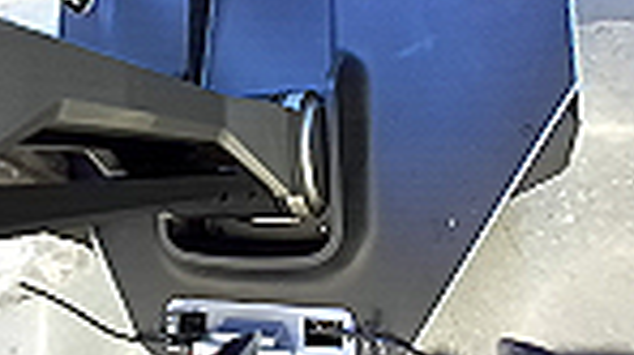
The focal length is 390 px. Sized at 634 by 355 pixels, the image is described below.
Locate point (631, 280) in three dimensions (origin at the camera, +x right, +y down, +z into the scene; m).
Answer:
(0.472, 0.155, 0.567)

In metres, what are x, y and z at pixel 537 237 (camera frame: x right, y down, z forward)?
(0.351, 0.095, 0.605)

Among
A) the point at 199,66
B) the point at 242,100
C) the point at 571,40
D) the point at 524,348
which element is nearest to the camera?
the point at 524,348

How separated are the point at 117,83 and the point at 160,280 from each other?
0.353 meters

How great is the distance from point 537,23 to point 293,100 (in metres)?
0.244

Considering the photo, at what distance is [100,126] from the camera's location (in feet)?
0.610

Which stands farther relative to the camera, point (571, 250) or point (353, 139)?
point (571, 250)

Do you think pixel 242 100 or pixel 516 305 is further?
pixel 516 305

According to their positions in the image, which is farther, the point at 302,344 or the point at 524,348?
the point at 302,344

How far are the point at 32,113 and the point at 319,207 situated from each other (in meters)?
0.241

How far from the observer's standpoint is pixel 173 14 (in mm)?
508

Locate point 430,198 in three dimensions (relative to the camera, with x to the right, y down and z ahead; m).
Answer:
(0.109, 0.021, 0.369)

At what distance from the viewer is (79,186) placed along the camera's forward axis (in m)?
0.180

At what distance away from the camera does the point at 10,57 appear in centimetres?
14.2

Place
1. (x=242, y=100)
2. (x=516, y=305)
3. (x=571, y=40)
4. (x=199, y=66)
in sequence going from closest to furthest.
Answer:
1. (x=242, y=100)
2. (x=571, y=40)
3. (x=199, y=66)
4. (x=516, y=305)

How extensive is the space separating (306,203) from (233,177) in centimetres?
7.9

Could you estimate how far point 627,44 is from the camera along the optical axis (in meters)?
0.568

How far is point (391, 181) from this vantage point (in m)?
0.380

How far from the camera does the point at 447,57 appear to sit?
1.248ft

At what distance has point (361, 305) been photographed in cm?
38.3

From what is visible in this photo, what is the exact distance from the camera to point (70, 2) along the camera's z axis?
1.792 feet

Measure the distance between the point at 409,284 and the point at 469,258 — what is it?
0.201ft

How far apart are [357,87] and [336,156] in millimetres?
84
